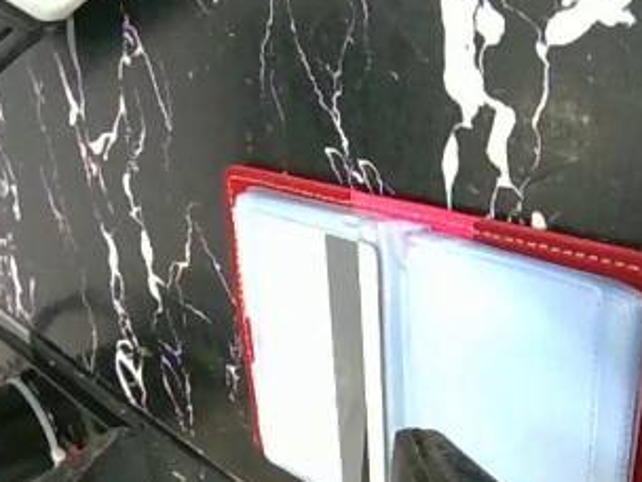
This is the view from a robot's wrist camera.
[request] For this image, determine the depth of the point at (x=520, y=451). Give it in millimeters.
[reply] 193
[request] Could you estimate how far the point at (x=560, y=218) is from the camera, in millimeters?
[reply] 181
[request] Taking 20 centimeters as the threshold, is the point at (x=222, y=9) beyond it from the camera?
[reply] yes
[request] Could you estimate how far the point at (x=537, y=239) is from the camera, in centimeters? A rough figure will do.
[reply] 18
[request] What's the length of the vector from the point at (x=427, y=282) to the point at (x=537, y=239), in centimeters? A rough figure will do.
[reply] 3
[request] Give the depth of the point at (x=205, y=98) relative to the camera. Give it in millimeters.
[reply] 272
